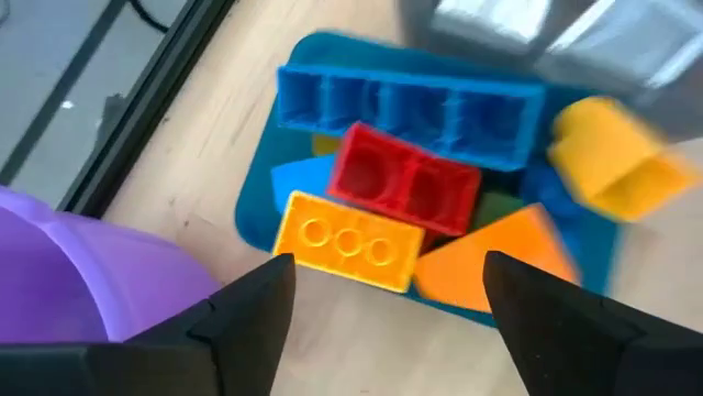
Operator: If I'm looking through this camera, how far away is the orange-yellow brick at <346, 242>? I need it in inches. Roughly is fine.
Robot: 6 inches
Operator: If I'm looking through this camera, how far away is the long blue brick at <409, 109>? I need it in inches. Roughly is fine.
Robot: 7 inches
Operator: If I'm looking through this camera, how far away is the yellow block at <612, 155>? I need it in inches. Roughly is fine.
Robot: 6 inches
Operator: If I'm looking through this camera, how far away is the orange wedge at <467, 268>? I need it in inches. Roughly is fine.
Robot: 6 inches
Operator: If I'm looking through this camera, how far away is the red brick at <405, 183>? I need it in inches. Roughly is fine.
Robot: 6 inches
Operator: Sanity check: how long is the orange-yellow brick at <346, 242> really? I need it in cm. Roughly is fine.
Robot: 6 centimetres
